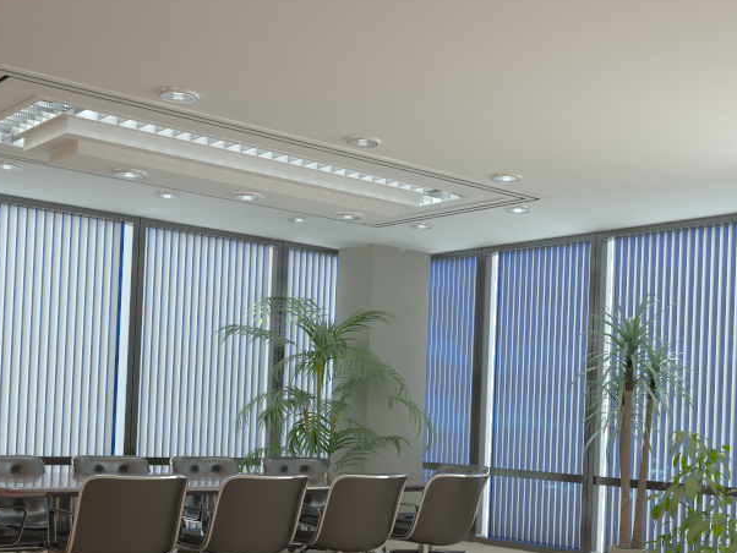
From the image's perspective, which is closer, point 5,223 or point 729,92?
point 729,92

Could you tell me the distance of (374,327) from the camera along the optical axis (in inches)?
441

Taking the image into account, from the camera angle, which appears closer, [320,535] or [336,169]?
[320,535]

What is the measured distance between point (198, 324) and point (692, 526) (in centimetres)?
537

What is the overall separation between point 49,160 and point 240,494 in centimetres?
265

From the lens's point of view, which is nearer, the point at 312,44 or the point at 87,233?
the point at 312,44

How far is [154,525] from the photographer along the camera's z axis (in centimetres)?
631

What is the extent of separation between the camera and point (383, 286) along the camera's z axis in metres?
11.3

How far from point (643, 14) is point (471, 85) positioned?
50.6 inches

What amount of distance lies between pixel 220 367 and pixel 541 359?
10.5 feet

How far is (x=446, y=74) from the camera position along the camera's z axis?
576cm

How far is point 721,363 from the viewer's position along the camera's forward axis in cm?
898

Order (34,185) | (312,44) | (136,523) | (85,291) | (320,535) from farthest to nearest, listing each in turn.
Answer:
(85,291) > (34,185) > (320,535) > (136,523) > (312,44)

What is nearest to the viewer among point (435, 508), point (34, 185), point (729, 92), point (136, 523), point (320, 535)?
point (729, 92)

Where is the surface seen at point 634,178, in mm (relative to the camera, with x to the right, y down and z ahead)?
(1923, -706, 7846)

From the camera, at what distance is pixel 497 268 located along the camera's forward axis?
36.7 ft

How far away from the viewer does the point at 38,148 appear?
7425mm

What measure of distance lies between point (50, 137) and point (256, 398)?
15.1 ft

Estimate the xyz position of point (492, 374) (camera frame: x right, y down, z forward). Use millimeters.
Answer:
(1287, 1019, 11098)

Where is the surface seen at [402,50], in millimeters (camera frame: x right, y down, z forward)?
(169, -1096, 5447)

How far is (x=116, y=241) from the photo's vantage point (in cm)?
1033

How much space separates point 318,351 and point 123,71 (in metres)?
4.82

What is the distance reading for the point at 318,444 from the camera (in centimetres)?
1039
